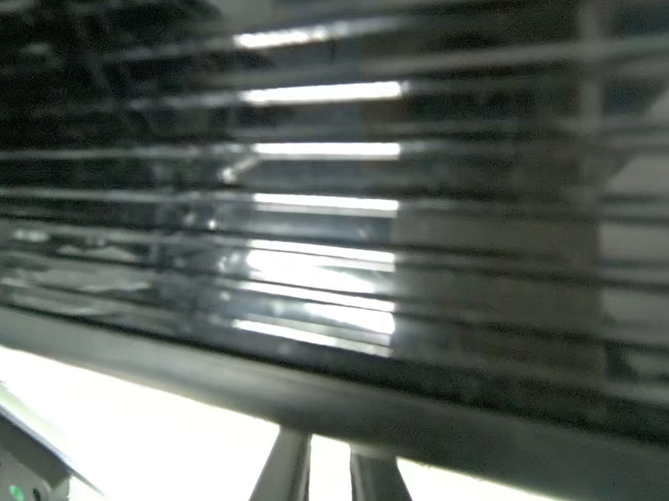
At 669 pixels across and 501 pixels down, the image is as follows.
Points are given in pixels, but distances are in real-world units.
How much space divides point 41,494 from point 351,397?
241mm

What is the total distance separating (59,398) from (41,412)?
21 mm

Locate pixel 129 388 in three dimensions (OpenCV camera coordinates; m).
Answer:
(-0.090, 0.056, 0.166)

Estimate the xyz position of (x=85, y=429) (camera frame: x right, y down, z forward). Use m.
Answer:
(-0.123, 0.081, 0.187)

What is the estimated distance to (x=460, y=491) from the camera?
12.6 centimetres

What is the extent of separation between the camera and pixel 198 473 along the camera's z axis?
0.549ft

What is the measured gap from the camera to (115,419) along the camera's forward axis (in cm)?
17.6

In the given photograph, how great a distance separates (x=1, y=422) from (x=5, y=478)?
0.090ft

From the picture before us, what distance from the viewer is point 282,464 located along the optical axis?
7.4 centimetres

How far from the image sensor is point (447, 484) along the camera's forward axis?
12.7cm

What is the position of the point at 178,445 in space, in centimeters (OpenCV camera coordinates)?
(-6.8, 7.8, 16.6)

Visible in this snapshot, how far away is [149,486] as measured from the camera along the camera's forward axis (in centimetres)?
18.3

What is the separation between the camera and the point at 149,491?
18.5cm

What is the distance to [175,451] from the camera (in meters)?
0.168

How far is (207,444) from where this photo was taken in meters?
0.160
